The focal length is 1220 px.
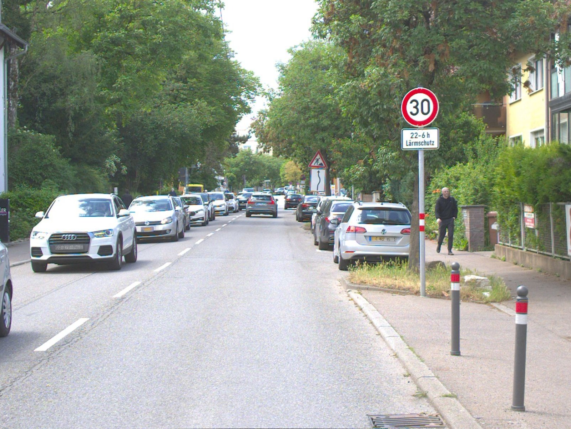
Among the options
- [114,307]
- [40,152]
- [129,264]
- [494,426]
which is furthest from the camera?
[40,152]

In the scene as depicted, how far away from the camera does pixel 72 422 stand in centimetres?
832

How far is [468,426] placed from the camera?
8.11 metres

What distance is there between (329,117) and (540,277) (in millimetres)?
27671

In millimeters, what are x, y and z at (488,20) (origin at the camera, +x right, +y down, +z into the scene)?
(3229, -3072, 19553)

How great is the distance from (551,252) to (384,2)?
259 inches

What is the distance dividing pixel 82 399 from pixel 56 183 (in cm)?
3766

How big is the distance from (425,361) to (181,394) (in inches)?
105

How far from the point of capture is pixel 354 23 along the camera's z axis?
21.3 meters

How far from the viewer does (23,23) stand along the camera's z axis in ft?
173

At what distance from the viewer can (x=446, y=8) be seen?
63.6ft

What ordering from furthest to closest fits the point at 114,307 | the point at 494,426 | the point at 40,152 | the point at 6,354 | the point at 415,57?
the point at 40,152 → the point at 415,57 → the point at 114,307 → the point at 6,354 → the point at 494,426

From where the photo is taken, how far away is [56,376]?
1046 cm

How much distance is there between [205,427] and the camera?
8353 millimetres

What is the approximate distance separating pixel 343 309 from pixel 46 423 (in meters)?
8.74

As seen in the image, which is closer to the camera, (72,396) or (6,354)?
(72,396)

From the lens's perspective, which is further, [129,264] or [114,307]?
[129,264]

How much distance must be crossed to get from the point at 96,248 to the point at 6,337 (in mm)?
11174

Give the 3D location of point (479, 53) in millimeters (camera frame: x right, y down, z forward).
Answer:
(3115, -2556, 19665)

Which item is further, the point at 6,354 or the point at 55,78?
the point at 55,78

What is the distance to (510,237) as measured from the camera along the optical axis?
28492 millimetres

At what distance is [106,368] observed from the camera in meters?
11.1

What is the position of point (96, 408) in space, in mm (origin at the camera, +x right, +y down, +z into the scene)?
(-1398, 1420, 9012)
